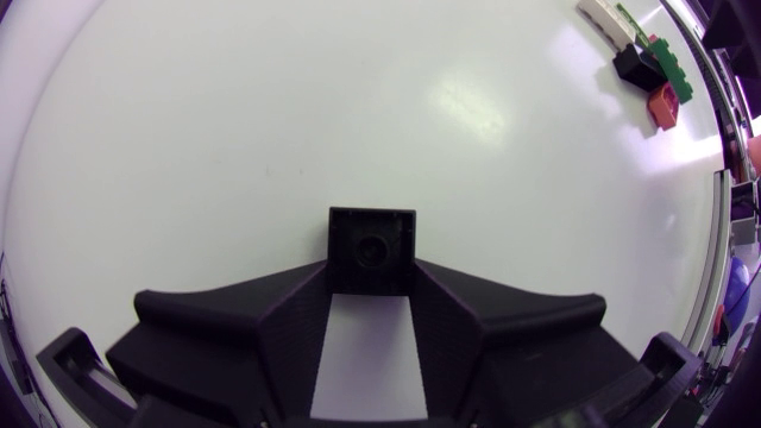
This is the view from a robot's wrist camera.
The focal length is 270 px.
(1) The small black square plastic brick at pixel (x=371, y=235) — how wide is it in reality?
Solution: 0.03 m.
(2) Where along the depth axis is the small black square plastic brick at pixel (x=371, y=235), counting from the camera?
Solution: 0.10 m.
